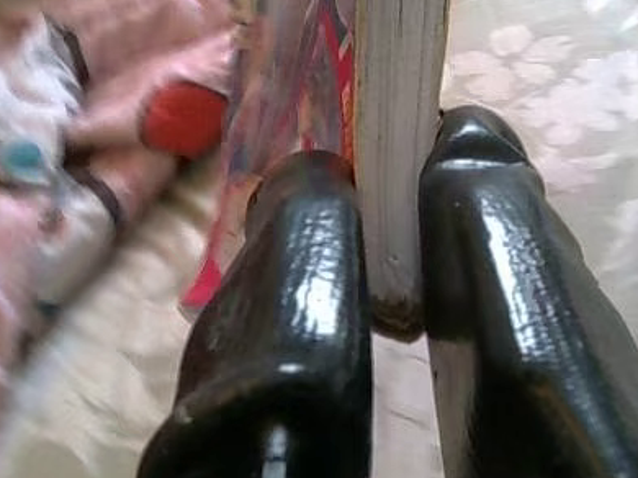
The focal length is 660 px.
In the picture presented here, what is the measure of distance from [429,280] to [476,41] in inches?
15.80

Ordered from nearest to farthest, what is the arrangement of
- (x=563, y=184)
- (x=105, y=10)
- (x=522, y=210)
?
(x=522, y=210)
(x=563, y=184)
(x=105, y=10)

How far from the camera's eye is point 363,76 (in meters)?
0.073

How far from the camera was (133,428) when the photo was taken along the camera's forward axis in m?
0.343

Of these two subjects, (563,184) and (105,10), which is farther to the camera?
(105,10)

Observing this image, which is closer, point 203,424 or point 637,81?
point 203,424

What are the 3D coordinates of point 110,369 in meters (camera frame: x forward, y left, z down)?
(0.378, 0.117, 0.073)

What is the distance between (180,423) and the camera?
0.069 meters

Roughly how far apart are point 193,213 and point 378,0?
1.238 ft

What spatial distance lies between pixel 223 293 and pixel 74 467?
1.033ft

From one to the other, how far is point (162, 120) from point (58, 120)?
2.88 inches

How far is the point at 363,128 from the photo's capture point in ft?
0.245

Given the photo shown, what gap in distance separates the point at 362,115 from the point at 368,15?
1.1cm

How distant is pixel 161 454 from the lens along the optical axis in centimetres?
7.0

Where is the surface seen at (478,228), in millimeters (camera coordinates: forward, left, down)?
(66, -16, -1)

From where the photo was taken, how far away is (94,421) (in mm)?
356

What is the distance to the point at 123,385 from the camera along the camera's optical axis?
0.366 metres

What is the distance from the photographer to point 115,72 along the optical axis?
52.4 centimetres

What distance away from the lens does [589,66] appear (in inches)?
15.00

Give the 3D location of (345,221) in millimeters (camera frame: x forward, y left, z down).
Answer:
(67, -3, -2)

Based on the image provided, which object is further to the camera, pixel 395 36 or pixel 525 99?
pixel 525 99

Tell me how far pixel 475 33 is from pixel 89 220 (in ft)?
0.930

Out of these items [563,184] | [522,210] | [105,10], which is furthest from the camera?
[105,10]
